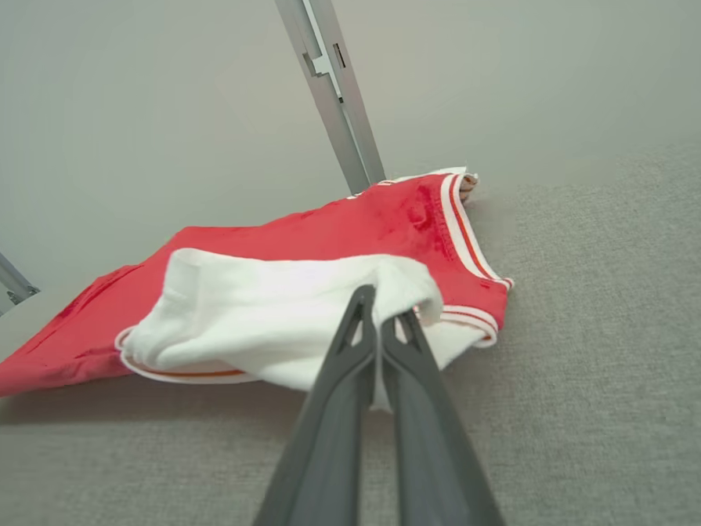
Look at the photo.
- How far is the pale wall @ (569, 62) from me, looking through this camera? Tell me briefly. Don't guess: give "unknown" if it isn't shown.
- 20.8 inches, roughly.
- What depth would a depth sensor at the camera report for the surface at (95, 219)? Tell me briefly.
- About 35.5 inches from the camera.
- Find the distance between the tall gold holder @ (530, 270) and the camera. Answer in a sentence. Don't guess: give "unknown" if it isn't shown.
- unknown
